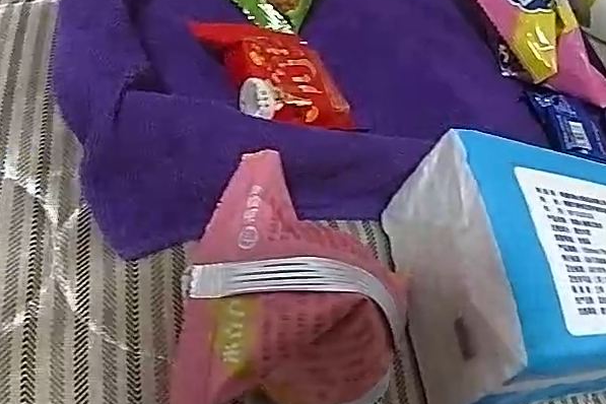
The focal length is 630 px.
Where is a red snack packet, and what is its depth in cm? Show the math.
Position in the image: (295, 312)
Opposite edges: (185, 287), (394, 334)
Size in the image = sqrt((394 - 185)^2 + (334 - 287)^2) = 214 px
Real size: about 5.6 cm
Depth = focal length * real size / size in the image = 630 * 5.6 / 214 = 16.5 cm
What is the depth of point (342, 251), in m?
0.161
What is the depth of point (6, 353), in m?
0.171
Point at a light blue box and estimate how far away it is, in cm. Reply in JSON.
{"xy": [560, 274], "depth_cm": 18.7}
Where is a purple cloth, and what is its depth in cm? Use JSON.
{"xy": [148, 105], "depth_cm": 18.2}
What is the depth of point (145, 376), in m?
0.185
